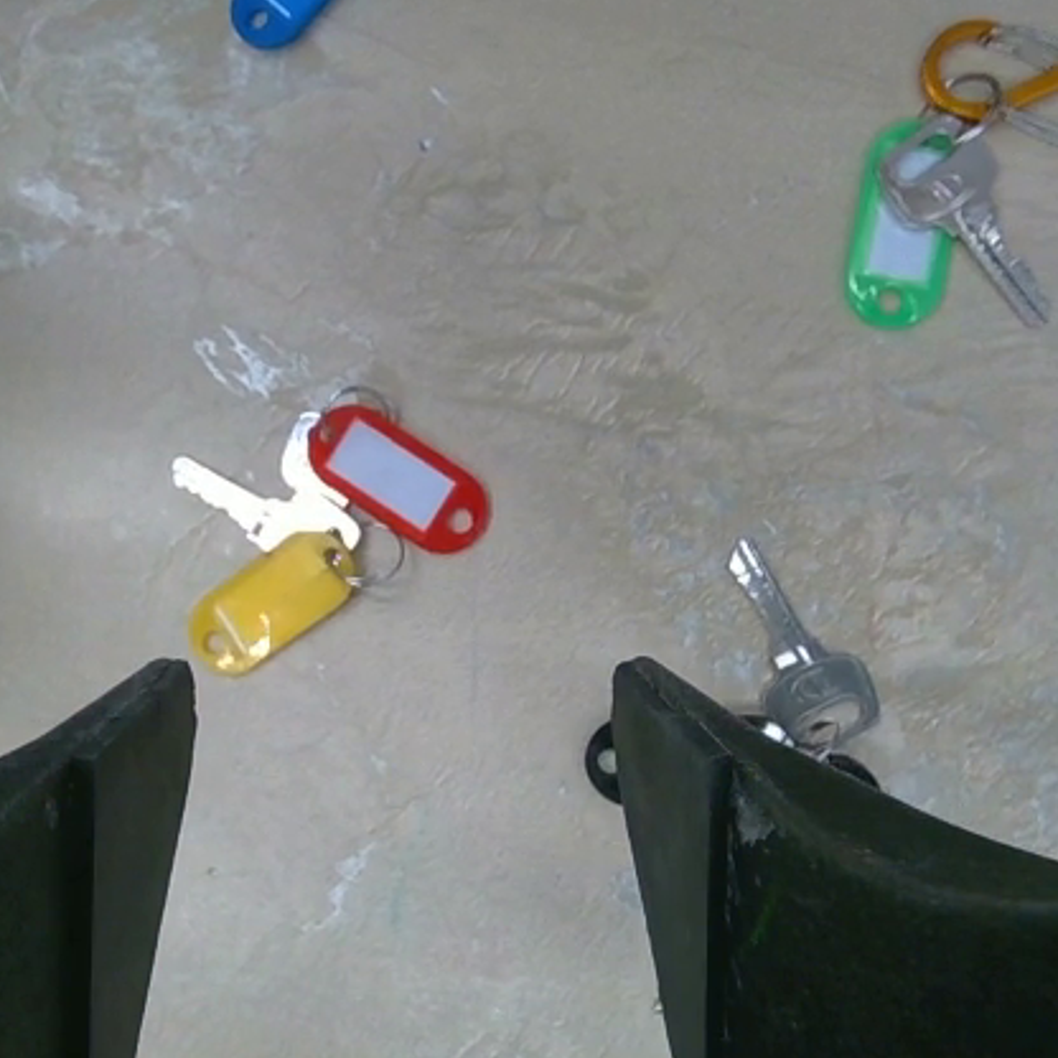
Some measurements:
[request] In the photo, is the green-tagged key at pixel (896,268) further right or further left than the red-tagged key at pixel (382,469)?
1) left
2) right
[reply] 2
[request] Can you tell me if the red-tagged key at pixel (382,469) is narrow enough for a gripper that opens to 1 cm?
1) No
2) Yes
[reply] 1
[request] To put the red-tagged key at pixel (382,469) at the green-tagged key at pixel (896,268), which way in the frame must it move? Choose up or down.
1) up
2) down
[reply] 1
